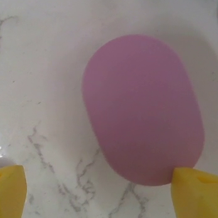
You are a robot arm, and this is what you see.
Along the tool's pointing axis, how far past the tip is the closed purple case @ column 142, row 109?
1.0 cm
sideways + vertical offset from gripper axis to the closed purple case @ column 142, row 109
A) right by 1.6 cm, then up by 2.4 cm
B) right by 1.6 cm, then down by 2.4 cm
A
